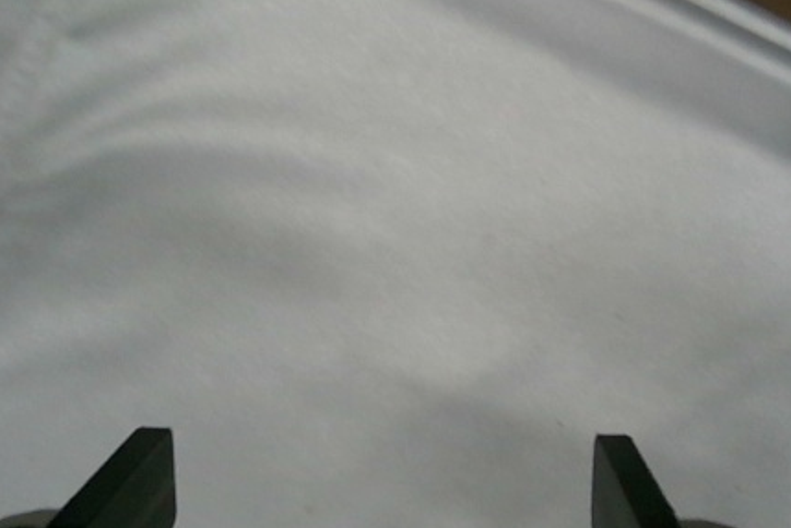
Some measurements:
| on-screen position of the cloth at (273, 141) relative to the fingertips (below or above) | above |
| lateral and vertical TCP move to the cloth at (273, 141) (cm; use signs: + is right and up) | [-4.7, 7.4] |
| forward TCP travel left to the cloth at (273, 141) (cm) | 10.4 |
